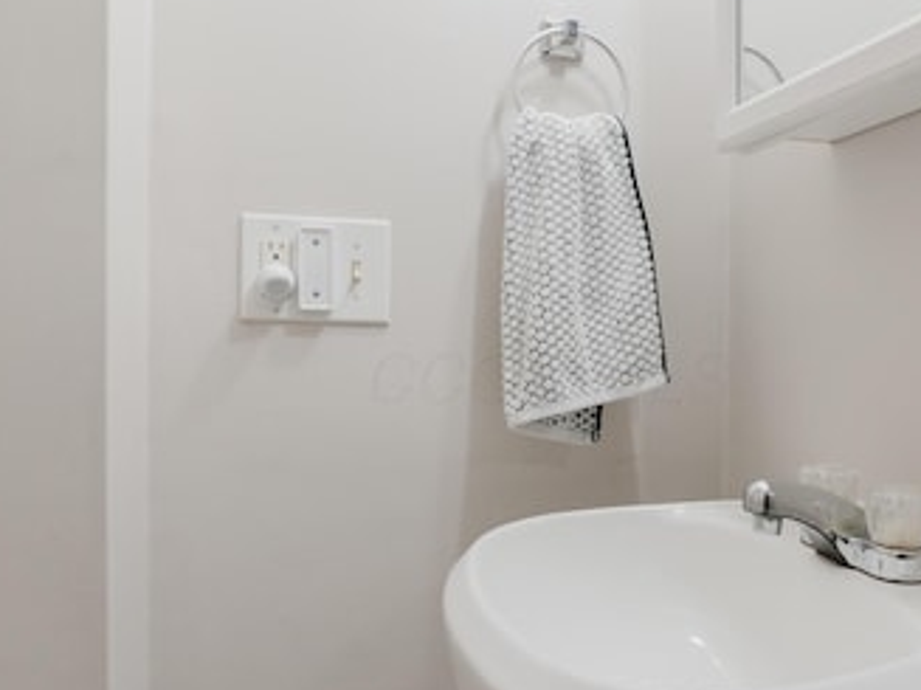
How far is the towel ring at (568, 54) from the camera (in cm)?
115.5
